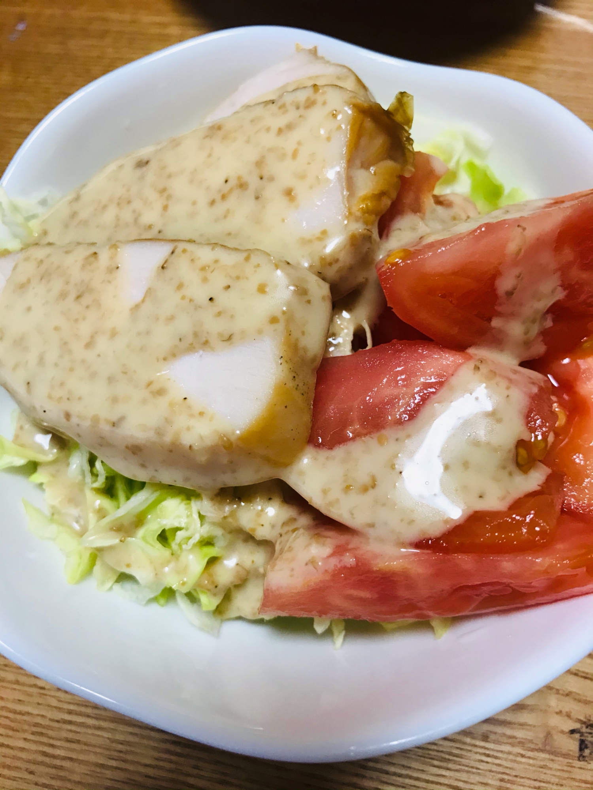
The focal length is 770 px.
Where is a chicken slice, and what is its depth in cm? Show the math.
Pixel: (256, 186)
Edge pixels: (41, 221), (408, 167)
Size in the image = sqrt((408 - 41)^2 + (221 - 167)^2) = 371 px
Real size ≈ 8.0 cm
Distance from the camera = focal length * real size / size in the image = 770 * 8.0 / 371 = 16.6 cm
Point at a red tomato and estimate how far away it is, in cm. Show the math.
Pixel: (394, 390)
Edge pixels: (316, 392), (548, 385)
Size in the image = sqrt((548 - 316)^2 + (392 - 385)^2) = 232 px
Real size ≈ 4.7 cm
Distance from the camera = focal length * real size / size in the image = 770 * 4.7 / 232 = 15.6 cm
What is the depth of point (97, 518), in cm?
18.3
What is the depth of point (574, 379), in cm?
16.3
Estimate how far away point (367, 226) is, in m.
0.160
